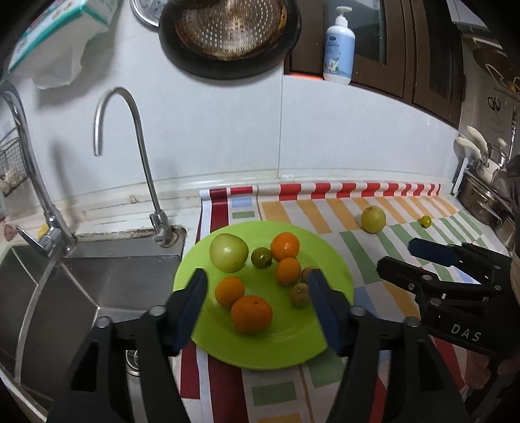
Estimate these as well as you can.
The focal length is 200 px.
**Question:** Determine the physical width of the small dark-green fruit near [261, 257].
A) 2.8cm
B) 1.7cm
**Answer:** A)

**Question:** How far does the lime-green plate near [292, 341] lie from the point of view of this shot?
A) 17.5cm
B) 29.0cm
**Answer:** A)

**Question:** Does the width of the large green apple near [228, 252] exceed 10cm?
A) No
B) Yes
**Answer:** A)

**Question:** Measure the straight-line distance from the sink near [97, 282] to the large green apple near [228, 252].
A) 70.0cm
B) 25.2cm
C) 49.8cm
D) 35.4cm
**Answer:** B)

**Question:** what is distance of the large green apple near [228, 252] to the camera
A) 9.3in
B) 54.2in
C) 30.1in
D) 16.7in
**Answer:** A)

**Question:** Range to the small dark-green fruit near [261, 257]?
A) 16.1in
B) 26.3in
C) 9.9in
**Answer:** C)

